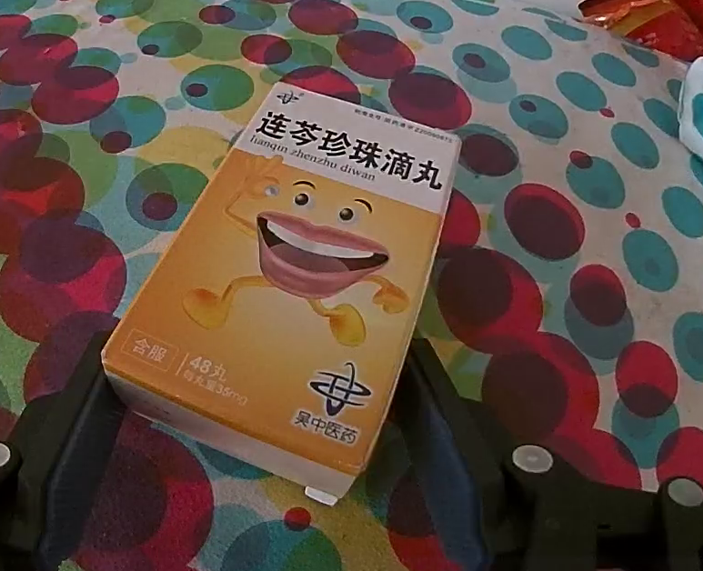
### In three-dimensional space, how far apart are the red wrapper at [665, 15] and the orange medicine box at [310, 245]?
0.23 m

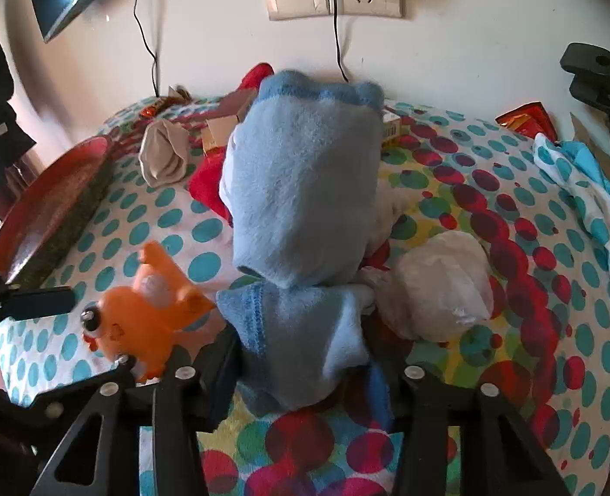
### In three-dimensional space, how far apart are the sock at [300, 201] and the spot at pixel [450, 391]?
0.08 m

